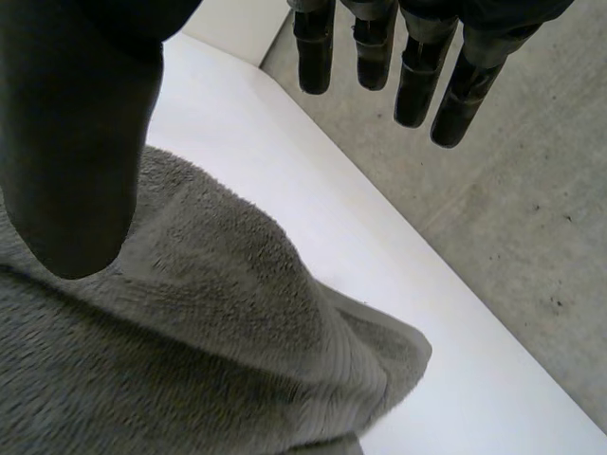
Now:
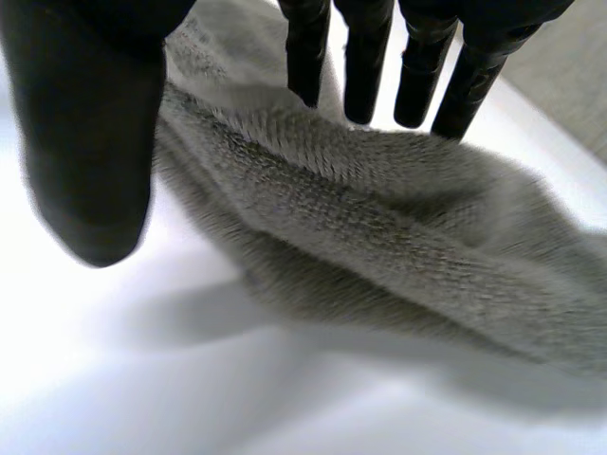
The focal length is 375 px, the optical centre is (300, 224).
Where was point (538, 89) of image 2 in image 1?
[375, 169]
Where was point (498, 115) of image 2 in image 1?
[332, 193]
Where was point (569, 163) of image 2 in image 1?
[396, 243]
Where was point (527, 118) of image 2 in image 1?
[363, 197]
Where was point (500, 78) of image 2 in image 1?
[344, 156]
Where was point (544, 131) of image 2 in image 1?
[378, 210]
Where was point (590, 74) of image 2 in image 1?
[414, 161]
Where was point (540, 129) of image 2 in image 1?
[373, 208]
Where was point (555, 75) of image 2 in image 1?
[388, 158]
